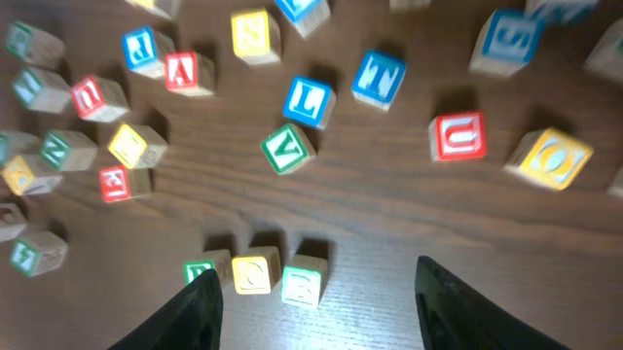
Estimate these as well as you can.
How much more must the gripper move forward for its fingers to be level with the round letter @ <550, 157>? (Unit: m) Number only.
0.115

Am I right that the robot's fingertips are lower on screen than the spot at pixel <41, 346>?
no

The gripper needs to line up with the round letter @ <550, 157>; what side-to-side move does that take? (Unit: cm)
15.4 to the right

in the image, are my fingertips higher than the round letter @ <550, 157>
no

